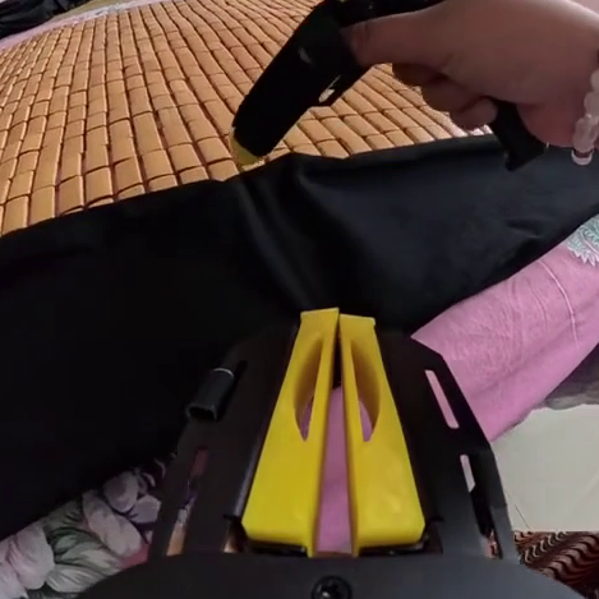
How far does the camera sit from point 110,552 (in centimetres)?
13.7

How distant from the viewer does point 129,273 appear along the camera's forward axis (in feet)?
0.688

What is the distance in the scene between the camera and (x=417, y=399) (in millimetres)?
84

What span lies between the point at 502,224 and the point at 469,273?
69 mm

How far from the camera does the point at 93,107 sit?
1.097ft

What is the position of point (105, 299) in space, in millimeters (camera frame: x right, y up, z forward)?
(-117, 1, 200)

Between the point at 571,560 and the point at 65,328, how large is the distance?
20.14 inches

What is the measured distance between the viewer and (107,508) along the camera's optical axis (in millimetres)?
147

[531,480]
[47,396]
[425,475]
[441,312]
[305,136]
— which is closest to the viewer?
[425,475]

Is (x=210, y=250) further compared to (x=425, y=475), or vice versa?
(x=210, y=250)

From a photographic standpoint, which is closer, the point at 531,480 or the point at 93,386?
the point at 93,386

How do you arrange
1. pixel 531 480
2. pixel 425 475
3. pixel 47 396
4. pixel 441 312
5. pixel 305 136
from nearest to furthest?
pixel 425 475
pixel 47 396
pixel 441 312
pixel 305 136
pixel 531 480

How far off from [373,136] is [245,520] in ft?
1.100

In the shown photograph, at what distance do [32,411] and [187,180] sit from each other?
0.623ft

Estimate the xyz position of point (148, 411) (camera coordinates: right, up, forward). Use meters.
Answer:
(-0.078, -0.056, 0.172)

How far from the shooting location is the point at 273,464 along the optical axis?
7.2 cm

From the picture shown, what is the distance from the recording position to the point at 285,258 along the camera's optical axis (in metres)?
0.218

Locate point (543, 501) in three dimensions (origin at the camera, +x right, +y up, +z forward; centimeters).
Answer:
(57.7, -49.2, 65.2)

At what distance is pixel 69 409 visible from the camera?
167mm

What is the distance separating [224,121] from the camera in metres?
0.316

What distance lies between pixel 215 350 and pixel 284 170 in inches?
5.22

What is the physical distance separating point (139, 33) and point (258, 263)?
0.555m

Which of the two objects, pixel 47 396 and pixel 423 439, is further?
pixel 47 396
